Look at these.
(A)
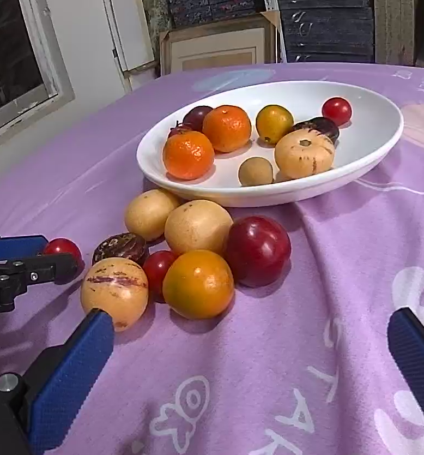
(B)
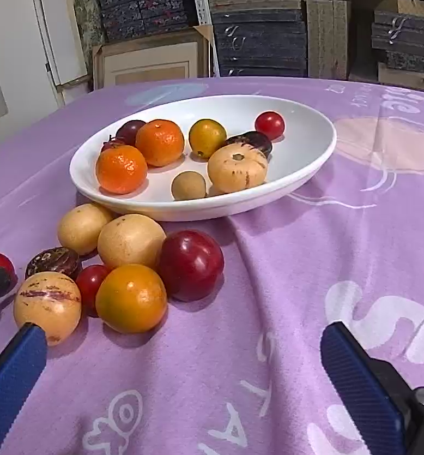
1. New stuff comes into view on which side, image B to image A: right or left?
left
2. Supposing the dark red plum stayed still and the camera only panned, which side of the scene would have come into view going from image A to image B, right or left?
right
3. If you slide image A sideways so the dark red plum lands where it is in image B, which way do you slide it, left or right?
left
